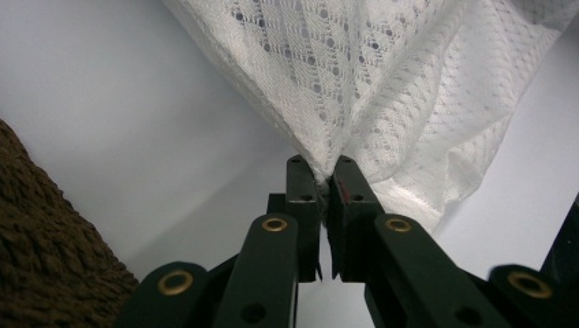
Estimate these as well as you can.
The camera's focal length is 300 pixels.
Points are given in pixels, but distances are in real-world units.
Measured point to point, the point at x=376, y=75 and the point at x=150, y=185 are 0.103 m apart.
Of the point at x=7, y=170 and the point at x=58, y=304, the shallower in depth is the point at x=58, y=304.
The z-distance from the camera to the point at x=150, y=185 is 0.127 m.
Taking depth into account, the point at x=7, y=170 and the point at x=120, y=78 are 0.065 m apart.
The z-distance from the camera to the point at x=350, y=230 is 0.076 m.
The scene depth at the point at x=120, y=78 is 0.137 m.
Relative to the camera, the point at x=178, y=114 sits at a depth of 0.139 m.
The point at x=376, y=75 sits 0.115 m from the camera.
